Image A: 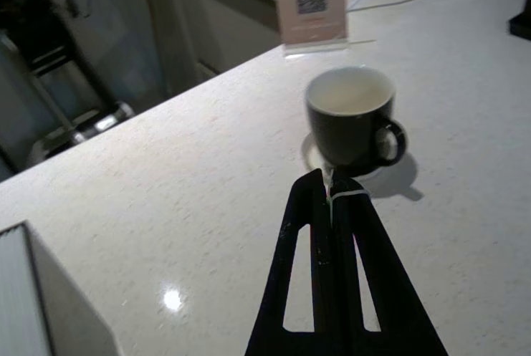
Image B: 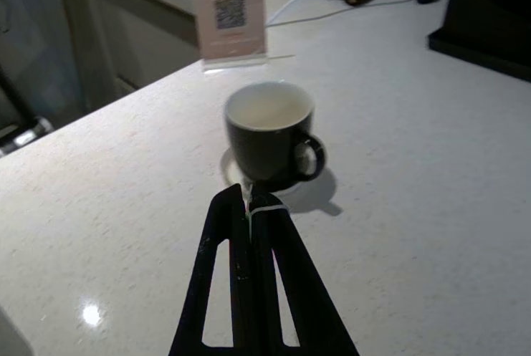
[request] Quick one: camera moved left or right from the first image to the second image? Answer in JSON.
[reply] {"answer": "right"}
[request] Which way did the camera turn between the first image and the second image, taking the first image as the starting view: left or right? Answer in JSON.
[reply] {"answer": "right"}
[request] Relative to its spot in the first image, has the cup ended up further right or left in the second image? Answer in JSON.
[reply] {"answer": "left"}
